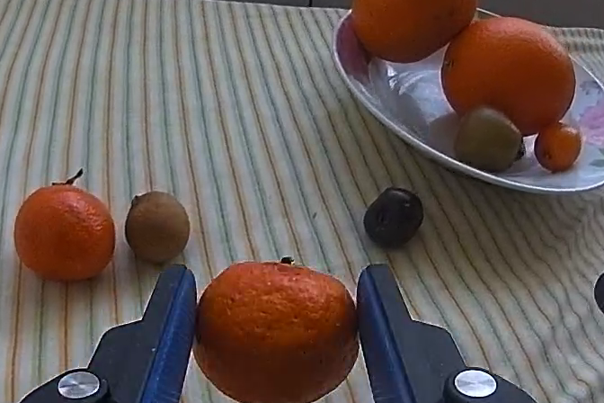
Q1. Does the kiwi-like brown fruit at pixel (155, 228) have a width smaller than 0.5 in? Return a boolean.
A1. False

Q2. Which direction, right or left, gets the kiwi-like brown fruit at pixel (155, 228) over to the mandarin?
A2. Right

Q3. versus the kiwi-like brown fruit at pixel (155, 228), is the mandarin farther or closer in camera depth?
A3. Closer

